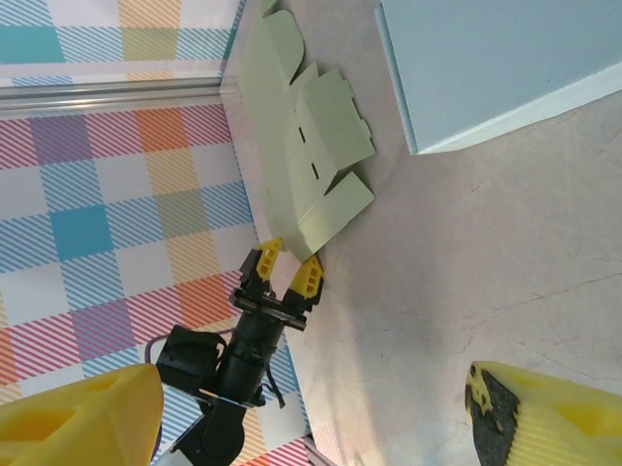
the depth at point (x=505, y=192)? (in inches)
9.7 inches
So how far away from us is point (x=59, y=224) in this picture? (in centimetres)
66.8 centimetres
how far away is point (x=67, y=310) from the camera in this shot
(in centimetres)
64.8 centimetres
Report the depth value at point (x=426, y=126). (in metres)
0.239 metres
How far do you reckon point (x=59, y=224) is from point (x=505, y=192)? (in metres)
0.702 metres
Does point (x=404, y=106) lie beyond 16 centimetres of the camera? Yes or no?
yes
